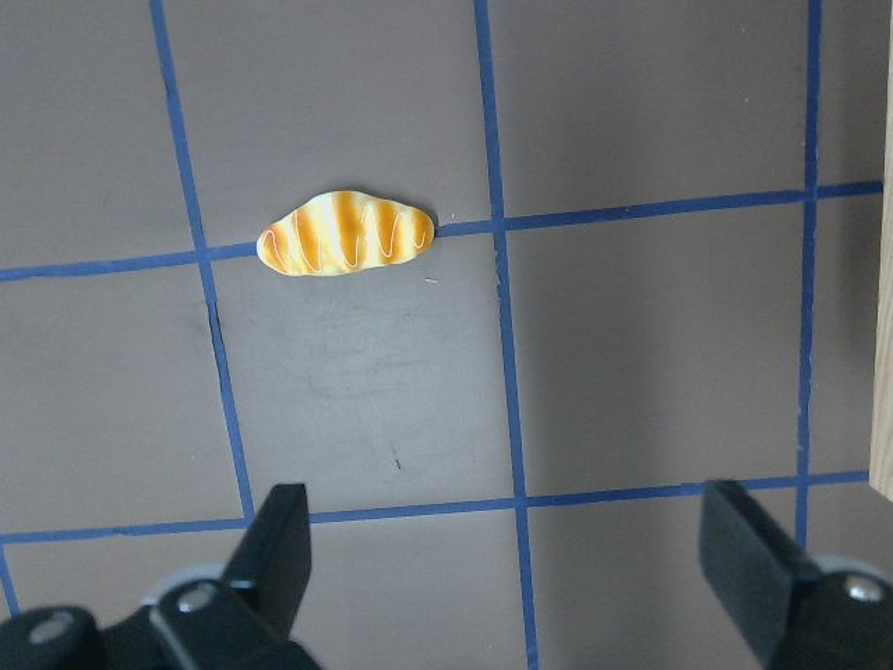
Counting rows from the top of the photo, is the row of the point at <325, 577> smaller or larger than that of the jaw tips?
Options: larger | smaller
larger

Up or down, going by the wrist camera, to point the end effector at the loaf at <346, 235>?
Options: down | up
up

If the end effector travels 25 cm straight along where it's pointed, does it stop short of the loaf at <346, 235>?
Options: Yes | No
Yes

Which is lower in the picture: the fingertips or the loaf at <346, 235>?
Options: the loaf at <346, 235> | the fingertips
the fingertips

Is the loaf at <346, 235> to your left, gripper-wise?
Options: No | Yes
Yes

